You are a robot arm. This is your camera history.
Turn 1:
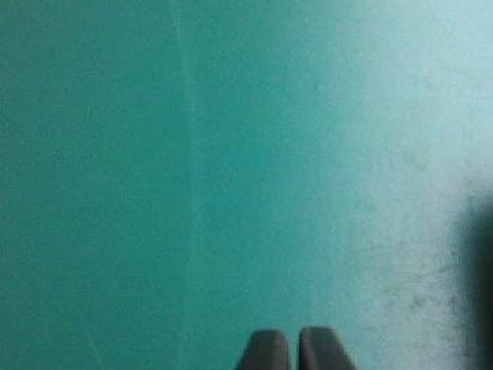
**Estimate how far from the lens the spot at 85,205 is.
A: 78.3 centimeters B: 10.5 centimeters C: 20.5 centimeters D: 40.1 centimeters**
D

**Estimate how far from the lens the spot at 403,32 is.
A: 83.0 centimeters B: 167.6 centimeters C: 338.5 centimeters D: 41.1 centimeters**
D

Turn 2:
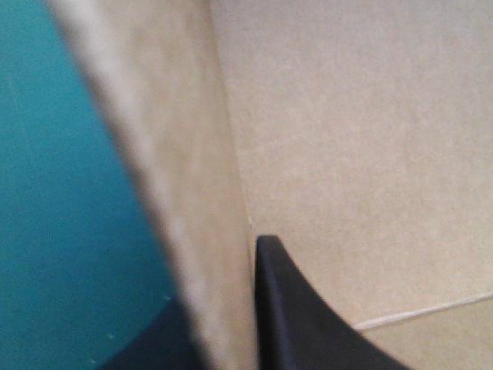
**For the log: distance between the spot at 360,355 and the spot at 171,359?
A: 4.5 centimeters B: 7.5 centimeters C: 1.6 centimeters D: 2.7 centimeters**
D

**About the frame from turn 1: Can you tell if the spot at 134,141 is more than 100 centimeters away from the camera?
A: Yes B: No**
B

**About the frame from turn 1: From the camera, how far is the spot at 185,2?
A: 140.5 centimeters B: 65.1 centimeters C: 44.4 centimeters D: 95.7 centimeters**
C

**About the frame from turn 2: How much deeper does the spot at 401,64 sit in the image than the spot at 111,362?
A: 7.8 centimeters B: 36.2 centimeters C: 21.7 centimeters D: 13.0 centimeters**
D

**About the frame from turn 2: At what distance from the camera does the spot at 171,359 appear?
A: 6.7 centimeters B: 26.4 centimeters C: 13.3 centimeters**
A

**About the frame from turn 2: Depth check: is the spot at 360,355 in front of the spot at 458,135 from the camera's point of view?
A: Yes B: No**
A

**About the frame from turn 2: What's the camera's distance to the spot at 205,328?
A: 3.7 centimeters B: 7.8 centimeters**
B

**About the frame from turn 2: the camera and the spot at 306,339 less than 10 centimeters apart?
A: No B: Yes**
B

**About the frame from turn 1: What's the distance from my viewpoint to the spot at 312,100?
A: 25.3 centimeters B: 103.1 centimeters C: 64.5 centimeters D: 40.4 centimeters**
D

